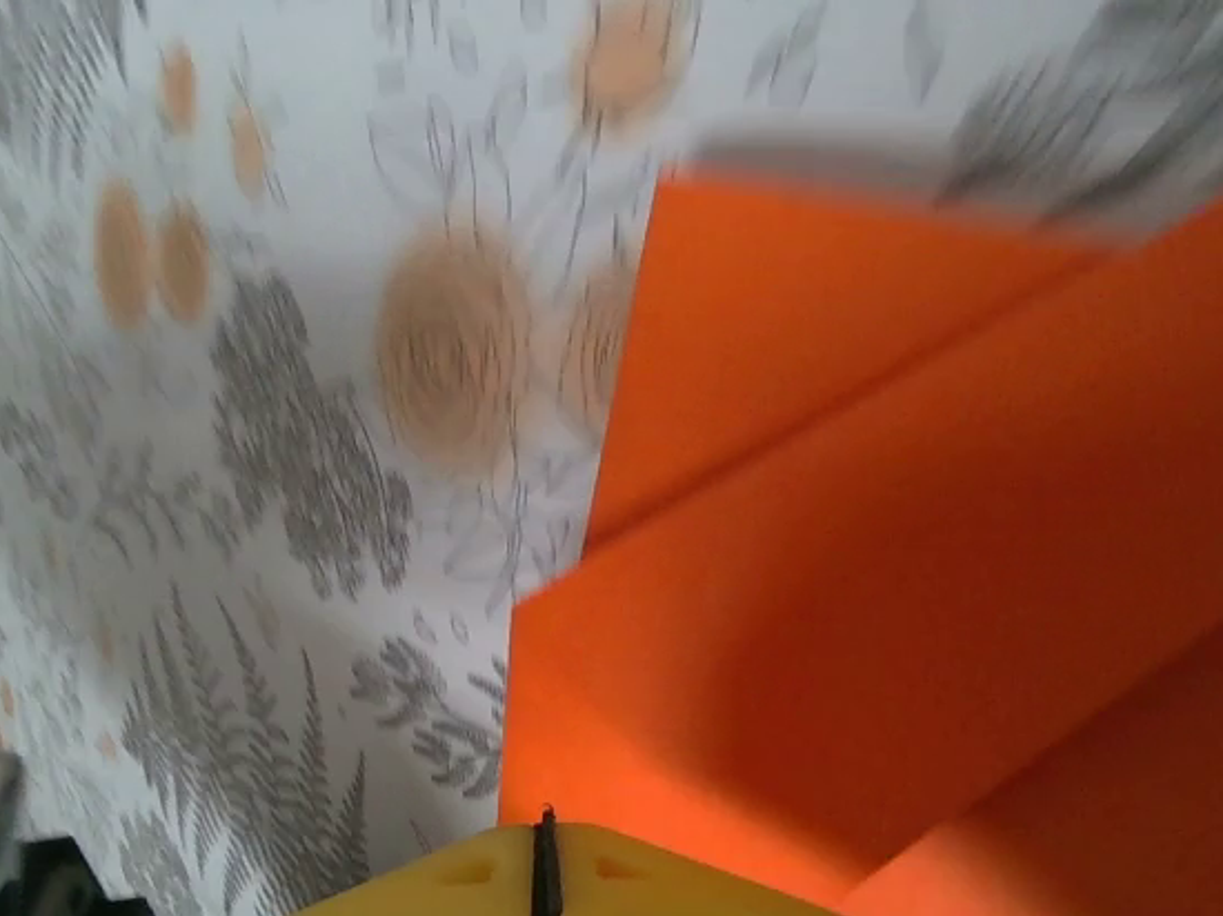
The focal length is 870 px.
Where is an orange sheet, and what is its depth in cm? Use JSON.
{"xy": [917, 505], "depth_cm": 8.3}
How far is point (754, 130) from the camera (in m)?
0.101
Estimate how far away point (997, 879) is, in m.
0.086
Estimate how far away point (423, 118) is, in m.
0.142
